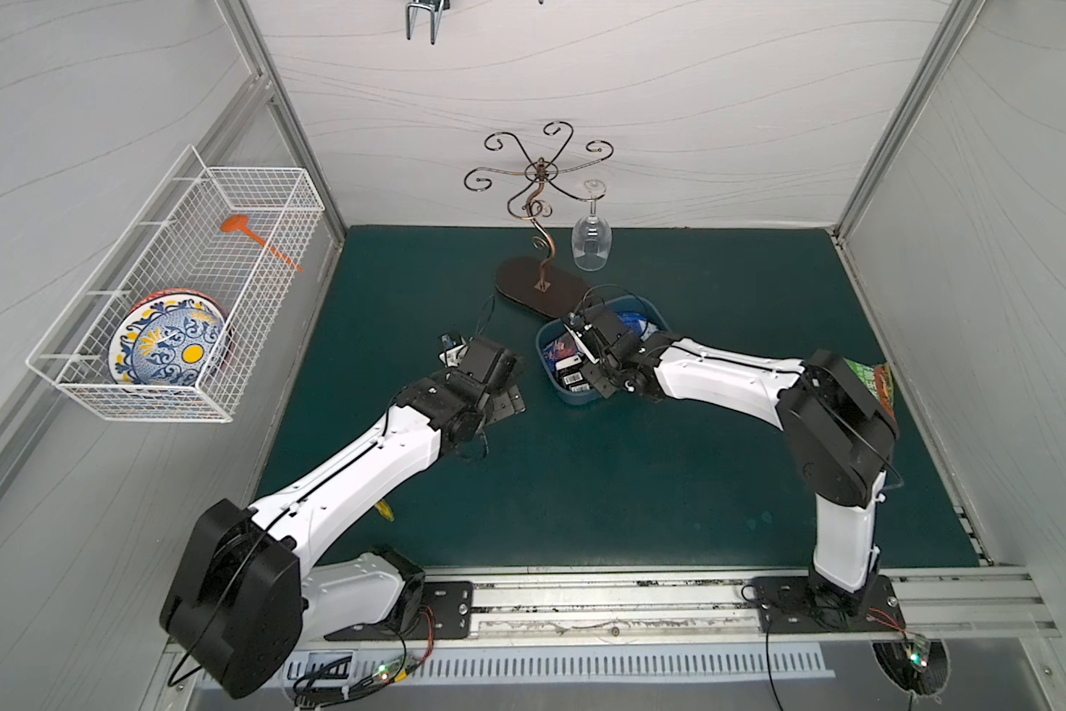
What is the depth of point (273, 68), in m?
0.943
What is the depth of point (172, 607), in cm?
42.1
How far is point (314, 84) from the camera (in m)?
0.975
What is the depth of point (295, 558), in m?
0.411
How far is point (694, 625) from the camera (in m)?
0.742
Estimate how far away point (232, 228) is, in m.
0.791
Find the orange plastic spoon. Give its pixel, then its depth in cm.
(237, 222), 79.4 cm
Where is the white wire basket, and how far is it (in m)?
(182, 314), 0.631 m
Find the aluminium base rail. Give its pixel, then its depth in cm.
(537, 605), 76.2 cm
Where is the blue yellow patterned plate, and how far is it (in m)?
(166, 338), 0.632 m
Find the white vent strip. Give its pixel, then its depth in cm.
(456, 664), 71.5 cm
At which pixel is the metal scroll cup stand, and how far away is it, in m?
(544, 285), 1.111 m
